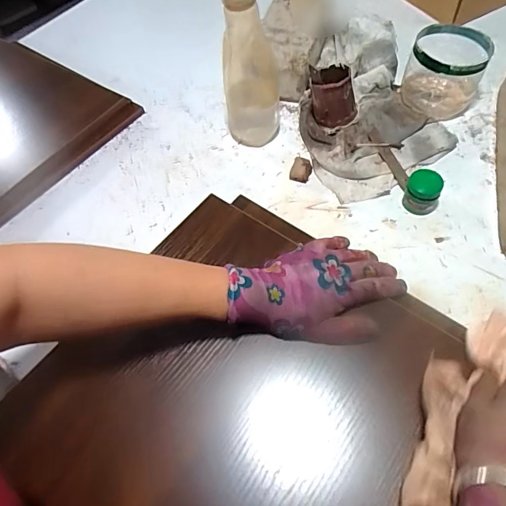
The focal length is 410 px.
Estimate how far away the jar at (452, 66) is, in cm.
58.1
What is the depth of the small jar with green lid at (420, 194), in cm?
50.4
